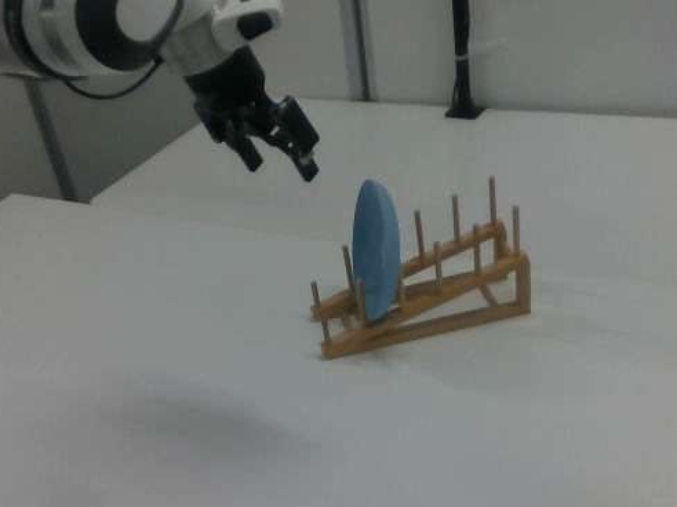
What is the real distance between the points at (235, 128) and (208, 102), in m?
0.063
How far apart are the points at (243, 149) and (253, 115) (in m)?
0.093
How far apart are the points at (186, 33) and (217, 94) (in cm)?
7.3
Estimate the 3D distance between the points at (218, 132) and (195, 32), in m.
0.179
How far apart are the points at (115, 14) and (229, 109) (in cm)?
18.4
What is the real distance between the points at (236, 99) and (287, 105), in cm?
5.2
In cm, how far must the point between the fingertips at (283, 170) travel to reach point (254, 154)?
4.5
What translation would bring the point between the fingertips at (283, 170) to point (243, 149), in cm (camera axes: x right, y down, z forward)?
-4.6, -2.5, 0.6
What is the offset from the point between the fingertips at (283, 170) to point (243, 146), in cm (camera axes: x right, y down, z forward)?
-4.6, -2.8, 0.5
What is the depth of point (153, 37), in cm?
71.8
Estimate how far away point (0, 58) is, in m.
0.746
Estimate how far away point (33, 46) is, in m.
0.729
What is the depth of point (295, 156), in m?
0.890
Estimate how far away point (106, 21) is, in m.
0.688
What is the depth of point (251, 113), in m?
0.874
